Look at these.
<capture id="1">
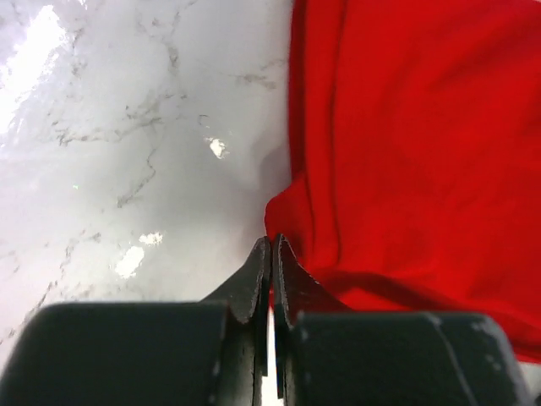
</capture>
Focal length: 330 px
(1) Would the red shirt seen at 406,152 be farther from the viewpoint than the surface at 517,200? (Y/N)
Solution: N
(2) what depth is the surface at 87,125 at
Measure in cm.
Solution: I'd say 11.9 cm.
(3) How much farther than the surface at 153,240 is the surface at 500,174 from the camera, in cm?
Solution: It's 3.3 cm farther away.
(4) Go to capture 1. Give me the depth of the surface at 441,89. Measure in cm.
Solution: About 15.5 cm from the camera.
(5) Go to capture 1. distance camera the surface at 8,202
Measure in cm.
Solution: It's 11.9 cm away.
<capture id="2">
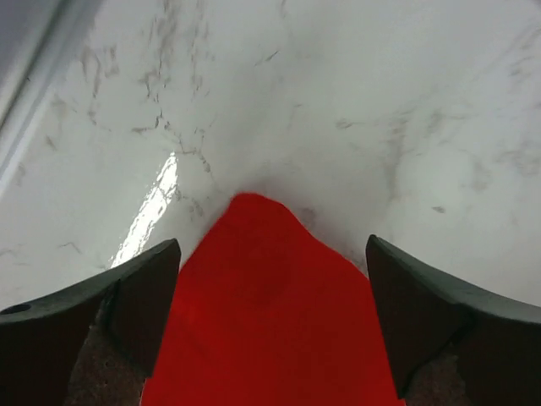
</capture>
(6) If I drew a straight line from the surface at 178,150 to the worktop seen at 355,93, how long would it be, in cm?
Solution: They're about 13.6 cm apart.
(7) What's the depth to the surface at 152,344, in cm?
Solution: I'd say 11.6 cm.
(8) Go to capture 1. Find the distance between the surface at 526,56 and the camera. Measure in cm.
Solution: Roughly 15.8 cm.
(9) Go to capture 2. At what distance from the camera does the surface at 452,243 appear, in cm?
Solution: The surface at 452,243 sits about 28.5 cm away.
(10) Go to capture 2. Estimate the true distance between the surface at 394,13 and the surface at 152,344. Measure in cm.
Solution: Around 25.8 cm.
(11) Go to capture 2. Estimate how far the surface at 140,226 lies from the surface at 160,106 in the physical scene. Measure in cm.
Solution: approx 8.7 cm
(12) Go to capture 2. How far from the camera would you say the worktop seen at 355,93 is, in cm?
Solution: The depth is 24.5 cm.
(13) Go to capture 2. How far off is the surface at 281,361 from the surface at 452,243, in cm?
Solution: I get 17.8 cm.
